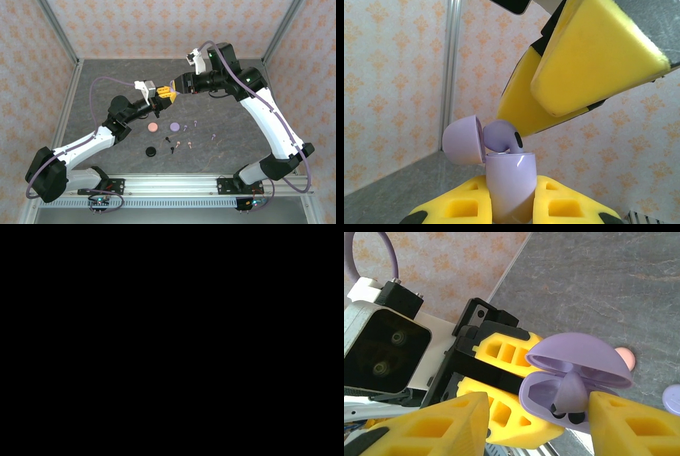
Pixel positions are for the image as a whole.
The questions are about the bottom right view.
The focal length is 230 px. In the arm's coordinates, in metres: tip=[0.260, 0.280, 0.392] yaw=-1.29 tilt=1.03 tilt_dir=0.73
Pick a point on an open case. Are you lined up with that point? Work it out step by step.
Open case: pixel (547, 401)
Going straight down, the gripper lands at: (552, 403)
Gap right in the picture ≈ -0.006 m
Gap up in the picture ≈ 0.001 m
Picture right, in the arm's axes = (cos(yaw), sin(yaw)) = (cos(-1.29), sin(-1.29)) = (0.277, -0.961)
Picture up, in the arm's axes = (-sin(yaw), cos(yaw)) = (0.961, 0.277)
Move = gap right × picture right + gap up × picture up = -0.006 × (0.277, -0.961) + 0.001 × (0.961, 0.277) = (-0.001, 0.006) m
Goal = tip + move = (0.260, 0.280) + (-0.001, 0.006) = (0.259, 0.286) m
Distance to move = √((-0.001)² + 0.006²) = 0.006 m
Lined up (within 0.02 m)? 0.006 < 0.02, so yes
